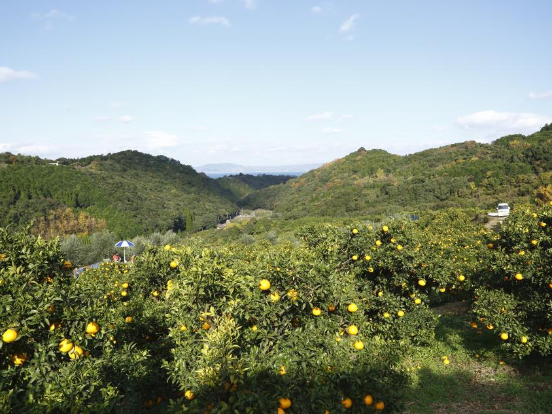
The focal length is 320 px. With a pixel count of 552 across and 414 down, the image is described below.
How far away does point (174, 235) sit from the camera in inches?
1928

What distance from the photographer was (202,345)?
3.75 meters

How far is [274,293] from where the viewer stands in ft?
14.1

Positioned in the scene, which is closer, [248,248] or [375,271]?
[375,271]

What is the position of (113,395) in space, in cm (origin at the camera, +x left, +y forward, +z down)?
(174, 340, 202)

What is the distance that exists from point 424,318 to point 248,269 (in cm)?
586

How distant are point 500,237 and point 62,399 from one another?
32.2 ft

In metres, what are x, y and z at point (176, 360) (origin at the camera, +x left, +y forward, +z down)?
(1.18, 3.77, 1.83)

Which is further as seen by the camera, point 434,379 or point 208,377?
point 434,379

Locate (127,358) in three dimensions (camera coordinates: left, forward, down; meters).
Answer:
(1.96, 4.19, 2.00)

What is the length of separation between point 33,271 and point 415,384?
8166mm

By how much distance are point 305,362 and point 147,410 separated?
351 cm

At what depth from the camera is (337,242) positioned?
7782mm

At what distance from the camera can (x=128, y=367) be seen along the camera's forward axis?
4202 millimetres

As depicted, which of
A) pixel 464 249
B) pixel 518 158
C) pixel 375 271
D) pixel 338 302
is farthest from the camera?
pixel 518 158

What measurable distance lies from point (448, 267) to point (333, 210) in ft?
219

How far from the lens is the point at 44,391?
3135 millimetres

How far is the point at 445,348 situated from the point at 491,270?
298 centimetres

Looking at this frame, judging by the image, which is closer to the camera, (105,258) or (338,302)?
(338,302)

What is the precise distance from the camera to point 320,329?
4.07 metres

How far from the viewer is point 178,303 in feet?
13.3

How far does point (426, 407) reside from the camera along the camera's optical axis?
674 centimetres

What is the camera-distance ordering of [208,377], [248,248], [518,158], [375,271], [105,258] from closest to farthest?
[208,377] → [375,271] → [248,248] → [105,258] → [518,158]
